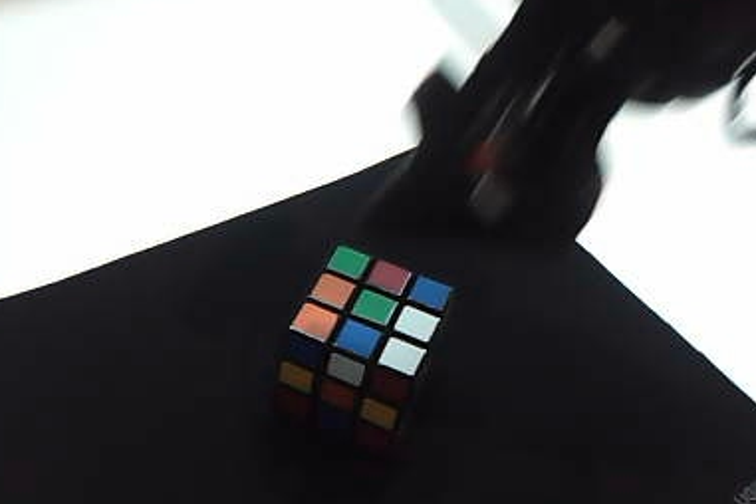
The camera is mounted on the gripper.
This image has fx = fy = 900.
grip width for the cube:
2.2 inches.
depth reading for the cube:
14.5 inches.
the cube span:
3.4 inches.
